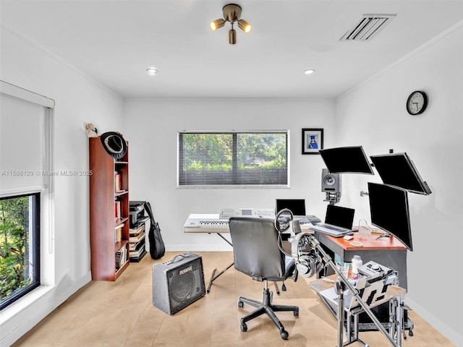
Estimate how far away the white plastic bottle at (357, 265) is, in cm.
205.9
